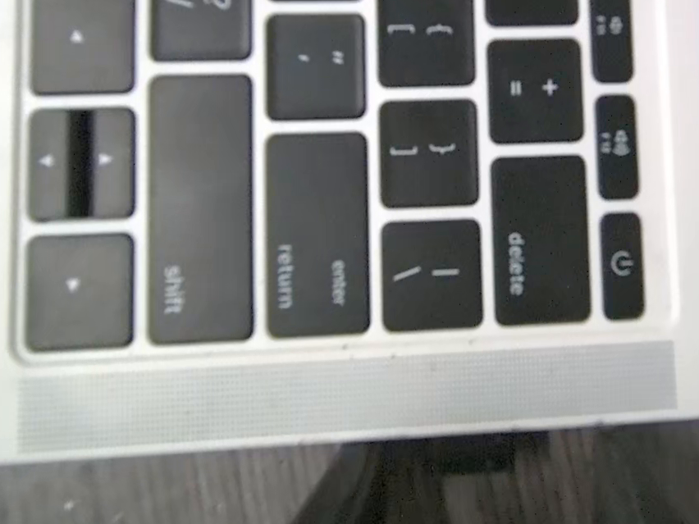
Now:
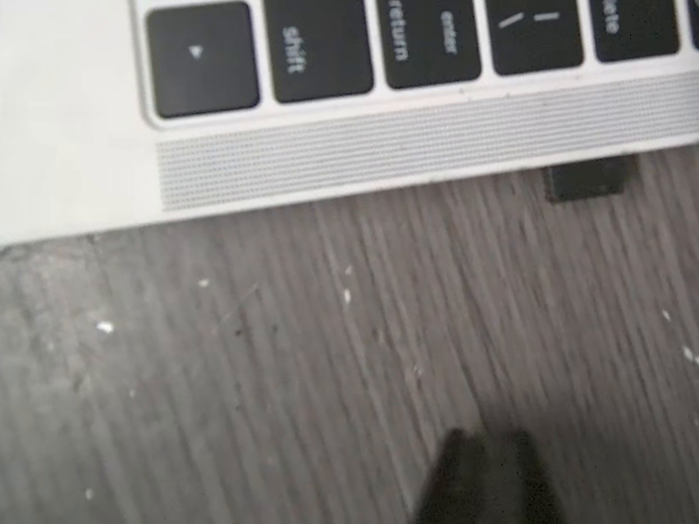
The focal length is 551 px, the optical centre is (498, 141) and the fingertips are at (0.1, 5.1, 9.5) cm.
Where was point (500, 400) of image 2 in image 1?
out of view
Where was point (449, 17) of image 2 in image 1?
[340, 266]
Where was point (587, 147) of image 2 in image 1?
[476, 420]
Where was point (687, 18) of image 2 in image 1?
[600, 284]
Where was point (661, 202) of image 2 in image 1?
[565, 461]
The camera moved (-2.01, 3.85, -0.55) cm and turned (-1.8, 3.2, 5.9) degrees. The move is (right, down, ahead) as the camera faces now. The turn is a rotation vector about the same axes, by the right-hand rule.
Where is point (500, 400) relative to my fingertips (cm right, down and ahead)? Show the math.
Match in image 1: out of view, so can't triangulate
Estimated depth ≈ 10.2 cm
Right of the camera ≈ 0.0 cm
Down from the camera ≈ 4.5 cm
Offset = (right, down, depth) − fingertips = (0.0, 4.5, 10.2) − (0.1, 5.1, 9.5) = (-0.1, -0.6, 0.7) cm
Would the fingertips close on that exact spot? maybe
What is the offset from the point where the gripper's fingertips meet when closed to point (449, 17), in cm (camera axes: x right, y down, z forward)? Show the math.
Match in image 1: (340, 266)
Lens distortion: small
Corrected for the turn = (340, 266) rotated by (1.8, -3.2, -5.9) degrees = (320, 267)
Shift in y = 267 − 17 = 250 px
Pixels from centre = 267 − 141 = 126 px
Depth = (focal length × move down − pixels from centre × move ahead) ÷ shift = (551 × 3.85 − 126 × (-0.55)) ÷ 250 = (2121.35 − (-69.3)) ÷ 250 = 2190.65 ÷ 250 = 8.8 cm
Right of the camera ≈ -0.8 cm
Down from the camera ≈ -1.8 cm
Offset = (right, down, depth) − fingertips = (-0.8, -1.8, 8.8) − (0.1, 5.1, 9.5) = (-0.9, -6.9, -0.7) cm
Would the fingertips close on that exact spot? no
